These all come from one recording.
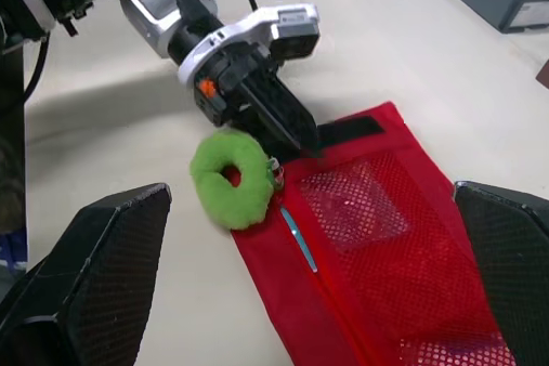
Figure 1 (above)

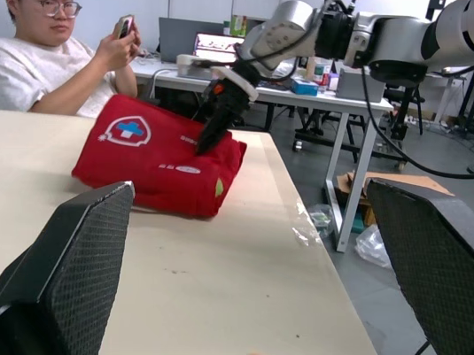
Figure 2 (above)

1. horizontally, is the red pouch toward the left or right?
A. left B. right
A. left
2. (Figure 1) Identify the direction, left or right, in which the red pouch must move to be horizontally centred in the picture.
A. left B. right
A. left
